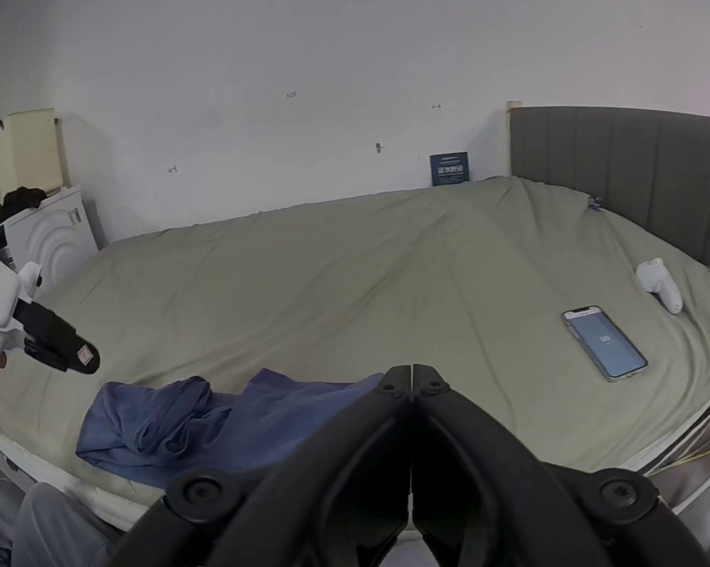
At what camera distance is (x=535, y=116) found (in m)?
0.832

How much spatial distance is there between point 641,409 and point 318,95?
1364 mm

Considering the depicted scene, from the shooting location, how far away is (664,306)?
1.033ft

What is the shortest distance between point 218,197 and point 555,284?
1362mm

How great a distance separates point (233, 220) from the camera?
118.6 centimetres

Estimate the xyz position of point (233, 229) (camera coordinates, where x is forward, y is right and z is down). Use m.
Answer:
(1.060, -0.449, -0.183)

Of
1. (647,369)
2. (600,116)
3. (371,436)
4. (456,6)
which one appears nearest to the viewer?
(371,436)

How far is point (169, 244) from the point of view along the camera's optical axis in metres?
1.049

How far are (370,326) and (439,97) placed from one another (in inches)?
43.23

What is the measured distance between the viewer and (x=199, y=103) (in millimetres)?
1092

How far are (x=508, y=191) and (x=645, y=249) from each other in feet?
1.782

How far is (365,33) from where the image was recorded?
3.135ft

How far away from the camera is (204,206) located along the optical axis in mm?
1322

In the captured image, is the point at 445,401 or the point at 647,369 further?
the point at 647,369

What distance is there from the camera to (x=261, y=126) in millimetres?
1152

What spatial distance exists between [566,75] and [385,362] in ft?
5.172

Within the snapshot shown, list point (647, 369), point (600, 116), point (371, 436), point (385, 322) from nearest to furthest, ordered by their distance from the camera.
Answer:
point (371, 436) → point (647, 369) → point (385, 322) → point (600, 116)

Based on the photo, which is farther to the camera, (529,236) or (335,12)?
(335,12)

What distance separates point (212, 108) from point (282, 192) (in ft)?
1.665

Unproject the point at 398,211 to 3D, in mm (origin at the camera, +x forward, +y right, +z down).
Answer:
(911, 131, -221)

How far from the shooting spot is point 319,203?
128.7 cm

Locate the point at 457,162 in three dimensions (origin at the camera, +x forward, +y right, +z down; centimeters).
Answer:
(122.3, 44.9, -53.9)

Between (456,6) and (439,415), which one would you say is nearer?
(439,415)
